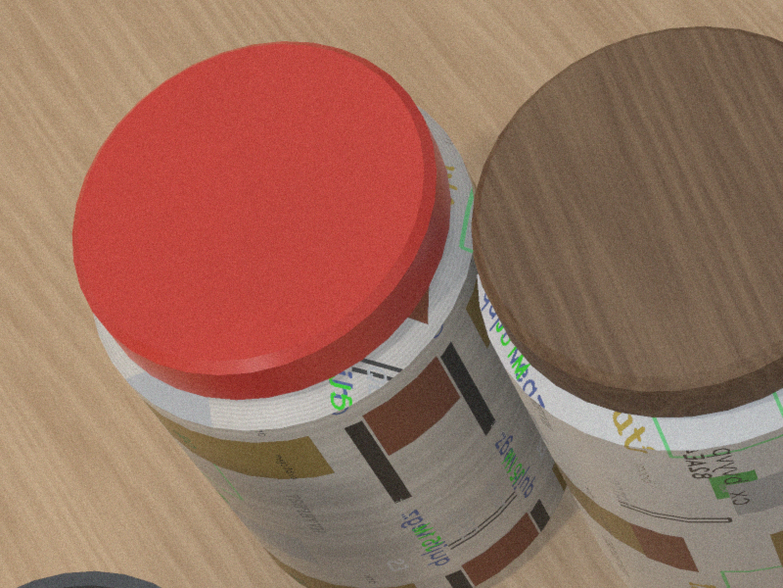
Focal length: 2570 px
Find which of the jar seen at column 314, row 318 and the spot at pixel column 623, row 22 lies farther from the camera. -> The spot at pixel column 623, row 22.
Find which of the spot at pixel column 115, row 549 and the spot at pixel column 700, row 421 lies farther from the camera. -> The spot at pixel column 115, row 549.
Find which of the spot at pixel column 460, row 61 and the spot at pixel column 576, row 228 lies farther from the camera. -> The spot at pixel column 460, row 61.
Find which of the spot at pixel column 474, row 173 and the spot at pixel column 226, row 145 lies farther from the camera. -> The spot at pixel column 474, row 173.
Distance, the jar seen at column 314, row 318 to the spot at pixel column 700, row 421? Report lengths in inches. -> 3.0 inches.
